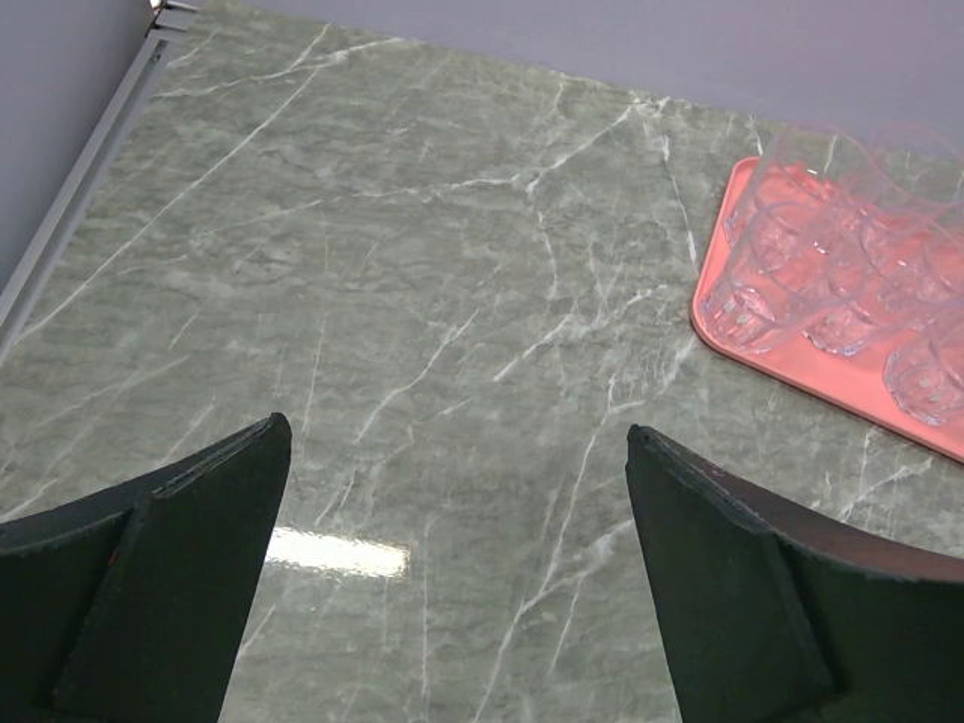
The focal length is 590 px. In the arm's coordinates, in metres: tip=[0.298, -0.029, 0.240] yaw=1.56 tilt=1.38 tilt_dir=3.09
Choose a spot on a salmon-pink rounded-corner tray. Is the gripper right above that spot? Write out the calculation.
Salmon-pink rounded-corner tray: pixel (848, 383)
Where the gripper would land: (404, 574)
Gap right in the image ≈ 0.331 m
Gap up in the image ≈ 0.151 m
Image right, in the arm's axes = (cos(yaw), sin(yaw)) = (cos(1.56), sin(1.56)) = (0.011, 1.000)
Image up, in the arm's axes = (-sin(yaw), cos(yaw)) = (-1.000, 0.011)
Move = gap right * image right + gap up * image up = 0.331 * (0.011, 1.000) + 0.151 * (-1.000, 0.011) = (-0.147, 0.333) m
New position = tip + move = (0.298, -0.029) + (-0.147, 0.333) = (0.151, 0.304) m
Length of the move = sqrt((-0.147)^2 + 0.333^2) = 0.364 m
Lined up (within 0.02 m)? 0.364 >= 0.02, so no
